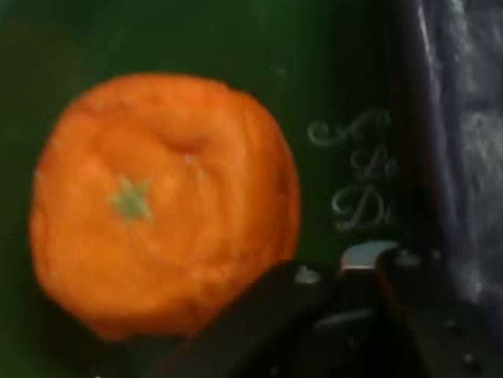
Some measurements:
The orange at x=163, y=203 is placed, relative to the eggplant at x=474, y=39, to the left in this shot.
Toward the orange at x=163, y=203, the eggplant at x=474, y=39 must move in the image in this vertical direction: down.
